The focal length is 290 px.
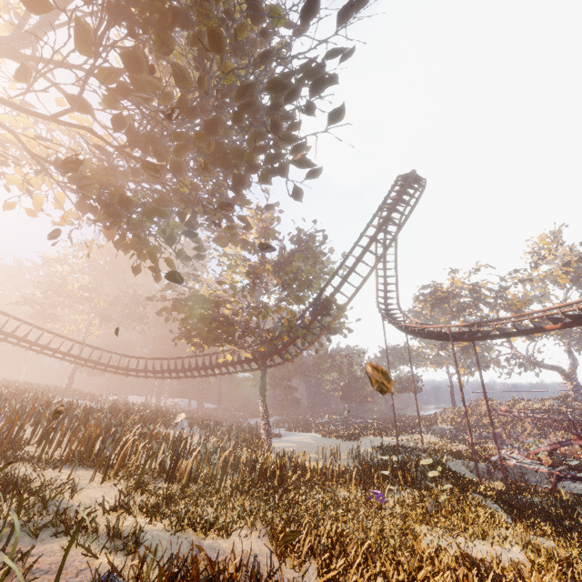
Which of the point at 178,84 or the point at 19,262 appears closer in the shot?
the point at 178,84

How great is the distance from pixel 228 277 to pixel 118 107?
19.0 metres

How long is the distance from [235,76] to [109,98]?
221 cm

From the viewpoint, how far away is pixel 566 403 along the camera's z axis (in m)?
43.4

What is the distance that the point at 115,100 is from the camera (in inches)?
190

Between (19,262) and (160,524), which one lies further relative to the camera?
(19,262)

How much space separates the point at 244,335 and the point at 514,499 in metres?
18.0

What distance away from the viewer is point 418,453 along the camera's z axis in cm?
2291

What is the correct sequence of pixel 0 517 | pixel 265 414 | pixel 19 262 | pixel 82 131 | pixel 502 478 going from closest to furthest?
1. pixel 0 517
2. pixel 82 131
3. pixel 502 478
4. pixel 265 414
5. pixel 19 262

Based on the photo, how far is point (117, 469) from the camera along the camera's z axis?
8922 mm

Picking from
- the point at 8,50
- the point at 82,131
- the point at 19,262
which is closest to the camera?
the point at 8,50

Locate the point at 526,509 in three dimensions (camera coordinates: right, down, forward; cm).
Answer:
(1104, 1023, 1361)

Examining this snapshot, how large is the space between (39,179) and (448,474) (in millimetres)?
22294

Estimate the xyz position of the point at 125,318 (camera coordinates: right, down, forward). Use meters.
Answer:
(-25.22, 4.24, 44.47)

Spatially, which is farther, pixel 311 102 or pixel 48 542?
pixel 311 102

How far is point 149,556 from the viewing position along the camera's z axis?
4.50 meters

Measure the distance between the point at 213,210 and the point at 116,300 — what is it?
43.6 meters

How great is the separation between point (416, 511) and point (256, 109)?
45.6 feet

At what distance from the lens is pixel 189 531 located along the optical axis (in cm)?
573

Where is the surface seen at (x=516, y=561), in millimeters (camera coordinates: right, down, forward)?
(4996, 5981, 6434)

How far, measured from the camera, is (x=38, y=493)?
5.95 m

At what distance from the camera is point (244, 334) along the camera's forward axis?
20078 mm

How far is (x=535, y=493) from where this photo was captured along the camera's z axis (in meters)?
16.2
